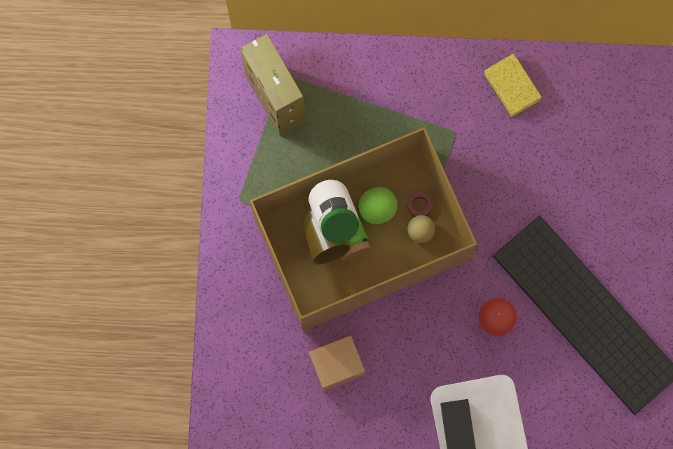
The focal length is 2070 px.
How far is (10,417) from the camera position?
16.852 feet

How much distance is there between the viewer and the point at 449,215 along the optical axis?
4.28 metres

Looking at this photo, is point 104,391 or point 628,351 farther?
point 104,391

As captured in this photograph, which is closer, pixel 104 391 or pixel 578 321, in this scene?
pixel 578 321

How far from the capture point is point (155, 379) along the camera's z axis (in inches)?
202.79

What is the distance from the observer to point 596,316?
4.23 metres

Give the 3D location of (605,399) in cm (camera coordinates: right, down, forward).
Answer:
(54.8, 35.6, 421.1)

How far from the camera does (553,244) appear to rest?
13.971 ft

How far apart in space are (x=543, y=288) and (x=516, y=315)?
0.09 meters

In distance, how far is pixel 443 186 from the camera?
4.21 metres

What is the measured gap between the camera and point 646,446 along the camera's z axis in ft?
13.76

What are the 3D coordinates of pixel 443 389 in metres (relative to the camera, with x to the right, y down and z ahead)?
(0.210, 0.323, 4.064)

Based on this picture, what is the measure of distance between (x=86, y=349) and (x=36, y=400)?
0.18 metres

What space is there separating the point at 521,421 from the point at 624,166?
2.016 ft

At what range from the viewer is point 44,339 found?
5.17 metres

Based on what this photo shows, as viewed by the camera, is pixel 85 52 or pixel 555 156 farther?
pixel 85 52

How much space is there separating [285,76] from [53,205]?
51.10 inches
